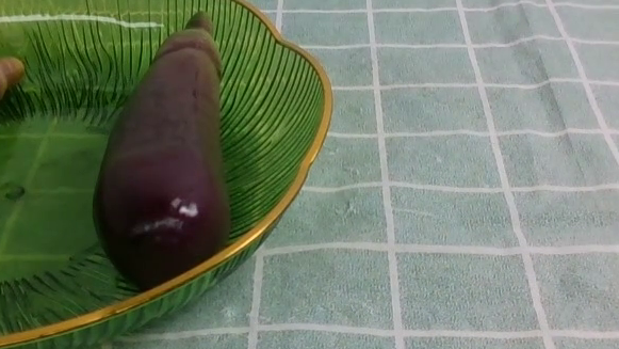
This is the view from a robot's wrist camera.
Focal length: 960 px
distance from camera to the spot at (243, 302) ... 12.8 in
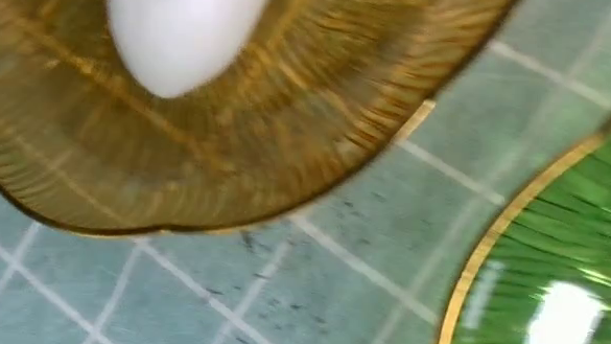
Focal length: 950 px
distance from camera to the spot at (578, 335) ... 10.5 in
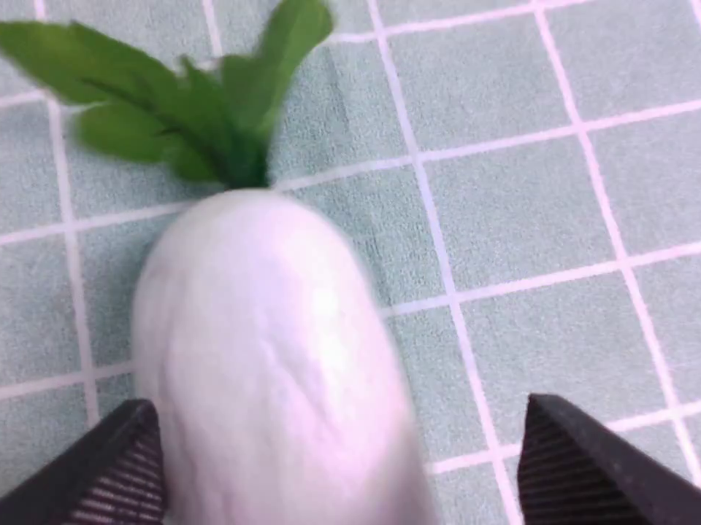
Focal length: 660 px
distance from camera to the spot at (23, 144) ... 7.3 in
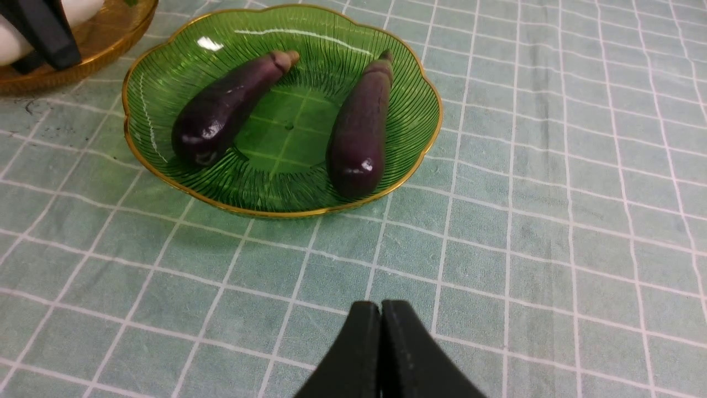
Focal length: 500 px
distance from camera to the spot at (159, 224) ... 14.1 in
